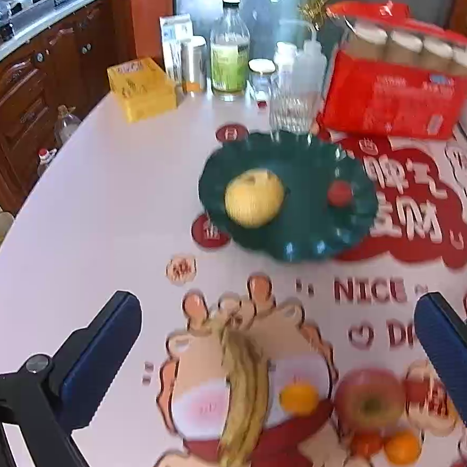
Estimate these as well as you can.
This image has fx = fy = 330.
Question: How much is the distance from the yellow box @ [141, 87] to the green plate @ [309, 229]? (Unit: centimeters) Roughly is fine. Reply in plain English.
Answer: Straight-line distance, the yellow box @ [141, 87] to the green plate @ [309, 229]: 41 cm.

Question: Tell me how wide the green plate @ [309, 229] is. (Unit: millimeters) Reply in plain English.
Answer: The green plate @ [309, 229] is approximately 240 mm in width.

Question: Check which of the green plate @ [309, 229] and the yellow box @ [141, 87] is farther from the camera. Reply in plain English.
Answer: From the camera's viewpoint, the farther of the green plate @ [309, 229] and the yellow box @ [141, 87] is the yellow box.

